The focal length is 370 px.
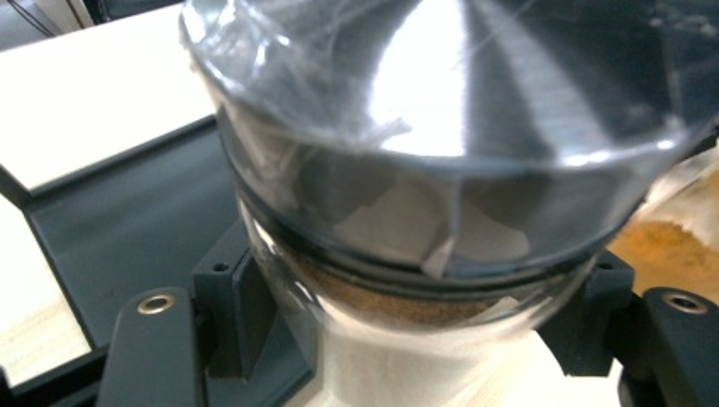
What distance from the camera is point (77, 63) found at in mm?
337

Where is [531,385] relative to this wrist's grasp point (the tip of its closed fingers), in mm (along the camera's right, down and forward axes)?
(86, 94, 90)

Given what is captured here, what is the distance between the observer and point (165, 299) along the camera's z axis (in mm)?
67

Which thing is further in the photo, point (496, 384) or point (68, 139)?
point (68, 139)

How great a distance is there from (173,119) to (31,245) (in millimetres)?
132

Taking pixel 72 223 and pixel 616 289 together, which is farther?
pixel 72 223

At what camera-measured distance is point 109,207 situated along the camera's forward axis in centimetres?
24.6

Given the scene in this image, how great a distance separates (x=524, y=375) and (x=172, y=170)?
0.886 feet

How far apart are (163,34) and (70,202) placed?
221 millimetres

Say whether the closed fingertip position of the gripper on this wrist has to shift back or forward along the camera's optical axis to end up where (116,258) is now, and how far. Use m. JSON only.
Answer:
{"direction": "forward", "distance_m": 0.109}

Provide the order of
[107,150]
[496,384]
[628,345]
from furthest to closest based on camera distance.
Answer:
[107,150] > [496,384] > [628,345]

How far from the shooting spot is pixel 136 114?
0.991 ft

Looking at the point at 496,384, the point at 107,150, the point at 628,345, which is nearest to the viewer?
the point at 628,345

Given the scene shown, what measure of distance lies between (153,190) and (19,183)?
8.4 centimetres

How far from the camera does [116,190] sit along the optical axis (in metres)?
0.256

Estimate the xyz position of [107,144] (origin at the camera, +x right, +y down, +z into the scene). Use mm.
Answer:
(-193, -45, 279)

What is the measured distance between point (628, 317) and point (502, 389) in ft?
0.510

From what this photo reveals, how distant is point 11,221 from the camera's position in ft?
0.768

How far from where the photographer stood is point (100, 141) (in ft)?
0.920

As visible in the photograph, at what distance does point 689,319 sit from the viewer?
0.202 feet

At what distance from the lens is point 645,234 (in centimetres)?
25.5

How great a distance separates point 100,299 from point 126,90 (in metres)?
0.199

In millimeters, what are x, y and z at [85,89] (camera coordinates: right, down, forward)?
(-237, -99, 316)

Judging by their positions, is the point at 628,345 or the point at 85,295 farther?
the point at 85,295

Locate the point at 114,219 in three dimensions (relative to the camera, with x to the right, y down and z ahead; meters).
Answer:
(-0.161, 0.010, 0.240)

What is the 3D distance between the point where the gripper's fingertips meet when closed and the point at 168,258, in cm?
17.0

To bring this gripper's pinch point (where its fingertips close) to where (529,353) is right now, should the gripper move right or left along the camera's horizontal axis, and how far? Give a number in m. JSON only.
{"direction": "right", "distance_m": 0.089}
